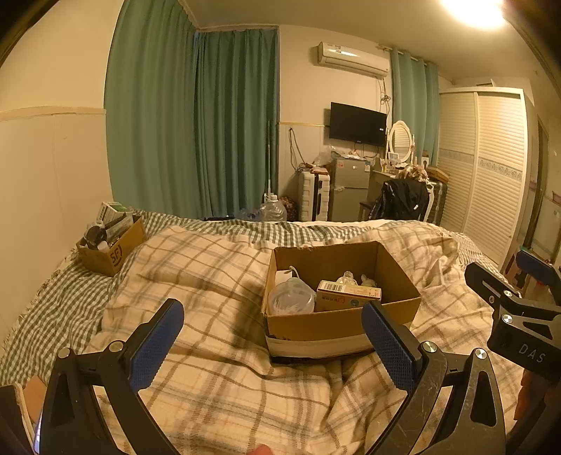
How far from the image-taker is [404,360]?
6.3 cm

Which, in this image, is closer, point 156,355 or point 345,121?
point 156,355

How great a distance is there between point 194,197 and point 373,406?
2.290 m

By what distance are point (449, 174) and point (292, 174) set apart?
211.2 centimetres

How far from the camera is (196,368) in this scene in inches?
7.95

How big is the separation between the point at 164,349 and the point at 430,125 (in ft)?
10.932

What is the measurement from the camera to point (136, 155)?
1012 millimetres

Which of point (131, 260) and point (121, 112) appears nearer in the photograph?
point (131, 260)

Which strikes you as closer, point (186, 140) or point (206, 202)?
point (186, 140)

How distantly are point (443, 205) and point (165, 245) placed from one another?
299.9cm

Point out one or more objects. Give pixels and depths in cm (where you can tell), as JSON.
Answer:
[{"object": "smaller carton", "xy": [114, 249], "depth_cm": 47.7}, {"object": "big cardboard box", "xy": [342, 316], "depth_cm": 23.7}, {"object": "clear plastic container", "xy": [291, 297]}, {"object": "printed packet", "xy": [347, 295], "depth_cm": 31.0}]

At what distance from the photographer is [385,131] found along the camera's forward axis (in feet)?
6.889

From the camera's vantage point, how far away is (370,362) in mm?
243

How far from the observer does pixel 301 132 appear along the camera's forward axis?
2.176 m

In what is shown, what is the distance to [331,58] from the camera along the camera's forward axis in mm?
1658

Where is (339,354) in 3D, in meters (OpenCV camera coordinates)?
(0.095, 0.162, 0.263)

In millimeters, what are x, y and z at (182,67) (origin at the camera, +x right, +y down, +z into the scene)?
(-825, -1581, 1377)

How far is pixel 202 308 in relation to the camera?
1.050 feet
